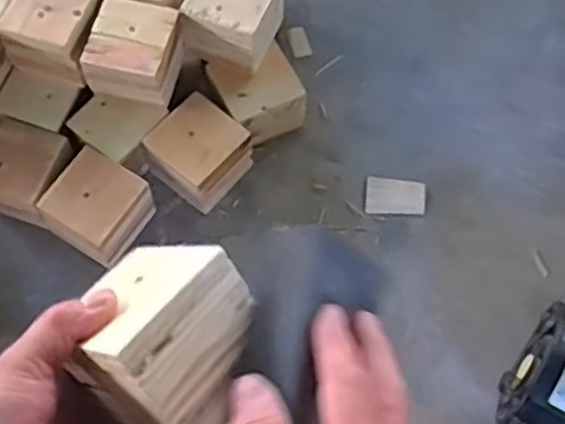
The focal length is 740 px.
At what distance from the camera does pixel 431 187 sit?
92.9 cm

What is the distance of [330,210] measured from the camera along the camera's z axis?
912 mm

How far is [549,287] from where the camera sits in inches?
33.75

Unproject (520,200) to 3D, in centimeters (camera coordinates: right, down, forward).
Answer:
(29.2, -1.5, 92.4)

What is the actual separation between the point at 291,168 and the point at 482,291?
0.899 ft

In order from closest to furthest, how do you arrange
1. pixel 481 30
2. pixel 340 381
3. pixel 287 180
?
pixel 340 381, pixel 287 180, pixel 481 30

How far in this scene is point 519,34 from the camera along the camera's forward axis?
1027 millimetres

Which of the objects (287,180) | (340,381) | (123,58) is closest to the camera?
(340,381)

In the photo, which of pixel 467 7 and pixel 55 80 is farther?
pixel 467 7

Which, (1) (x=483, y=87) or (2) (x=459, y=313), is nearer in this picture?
(2) (x=459, y=313)

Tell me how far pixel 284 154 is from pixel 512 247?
29.9 cm

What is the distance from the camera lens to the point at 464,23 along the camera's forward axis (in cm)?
104.1

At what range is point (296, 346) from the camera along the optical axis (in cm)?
39.2

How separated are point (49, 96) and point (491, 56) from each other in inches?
22.97

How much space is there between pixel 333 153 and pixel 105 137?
0.29m

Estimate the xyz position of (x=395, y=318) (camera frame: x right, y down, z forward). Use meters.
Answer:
(0.128, 0.121, 0.850)

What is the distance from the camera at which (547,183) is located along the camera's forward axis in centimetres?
93.8

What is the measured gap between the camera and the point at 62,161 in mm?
858

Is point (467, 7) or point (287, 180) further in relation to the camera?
point (467, 7)

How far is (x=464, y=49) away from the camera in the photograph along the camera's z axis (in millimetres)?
1022

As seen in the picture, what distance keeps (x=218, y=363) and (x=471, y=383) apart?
50.0 cm

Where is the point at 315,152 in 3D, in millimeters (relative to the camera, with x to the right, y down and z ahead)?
(42, -76, 948)

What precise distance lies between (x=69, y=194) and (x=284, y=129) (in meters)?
0.28
